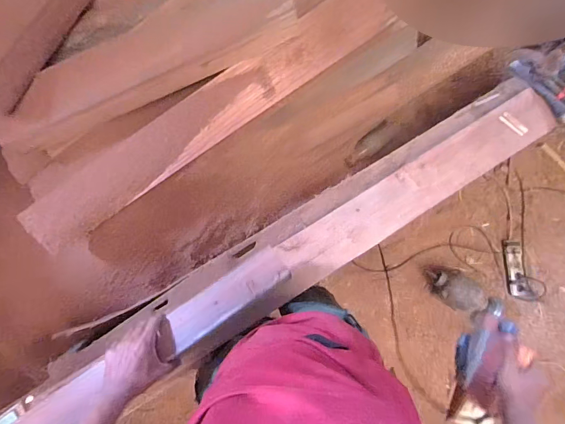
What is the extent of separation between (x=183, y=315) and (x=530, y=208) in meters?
1.92

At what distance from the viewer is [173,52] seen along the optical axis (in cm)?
70.4

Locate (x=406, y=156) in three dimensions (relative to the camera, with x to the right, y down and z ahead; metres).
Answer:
(0.350, -0.155, 0.968)

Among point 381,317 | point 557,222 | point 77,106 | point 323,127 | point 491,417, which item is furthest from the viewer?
point 557,222

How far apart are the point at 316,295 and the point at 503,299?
48.41 inches

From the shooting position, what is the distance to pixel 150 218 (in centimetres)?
86.9

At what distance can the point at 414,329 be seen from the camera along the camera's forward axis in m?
1.71

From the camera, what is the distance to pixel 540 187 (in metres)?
1.82

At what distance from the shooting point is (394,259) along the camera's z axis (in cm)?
166.9

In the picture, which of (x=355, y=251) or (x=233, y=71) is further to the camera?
(x=355, y=251)

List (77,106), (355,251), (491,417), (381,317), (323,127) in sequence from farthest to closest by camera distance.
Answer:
(381,317), (323,127), (355,251), (77,106), (491,417)

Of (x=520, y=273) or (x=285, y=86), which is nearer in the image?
(x=285, y=86)

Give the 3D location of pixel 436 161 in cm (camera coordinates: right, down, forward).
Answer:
(40.2, -13.2, 89.6)

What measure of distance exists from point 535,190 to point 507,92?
43.84 inches

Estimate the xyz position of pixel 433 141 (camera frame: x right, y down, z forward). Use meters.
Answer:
(0.420, -0.197, 0.957)

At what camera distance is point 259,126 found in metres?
0.84

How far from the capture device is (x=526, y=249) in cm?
175.5

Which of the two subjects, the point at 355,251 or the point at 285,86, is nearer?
the point at 285,86

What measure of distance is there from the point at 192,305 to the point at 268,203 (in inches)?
17.62

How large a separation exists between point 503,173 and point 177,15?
1.75 m

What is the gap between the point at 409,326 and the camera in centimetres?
171.9

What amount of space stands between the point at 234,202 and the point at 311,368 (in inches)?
24.33

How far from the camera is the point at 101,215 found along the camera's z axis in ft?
2.63
